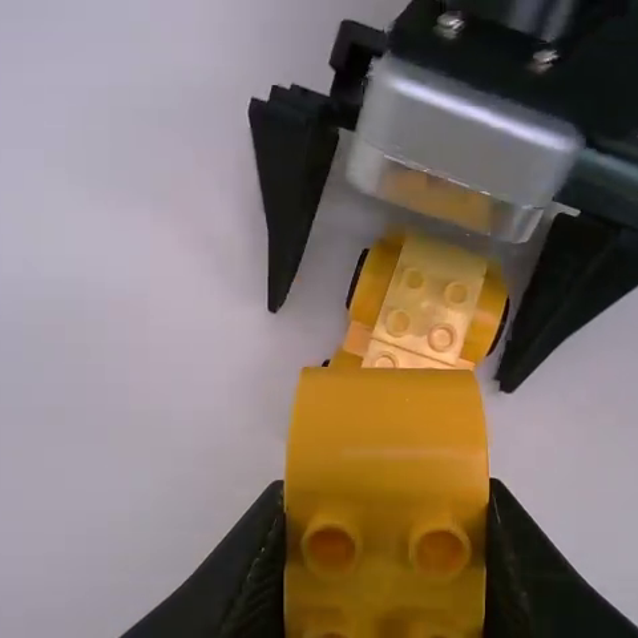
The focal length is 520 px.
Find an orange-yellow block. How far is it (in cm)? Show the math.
Position in the image: (387, 472)
Endpoints: (286, 502), (487, 502)
Span in the image = 487 - 286 = 201 px
Real span ≈ 3.1 cm
Distance = focal length * real span / span in the image = 520 * 3.1 / 201 = 8.0 cm
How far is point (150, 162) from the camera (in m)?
0.230
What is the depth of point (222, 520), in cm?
20.8
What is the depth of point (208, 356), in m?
0.218
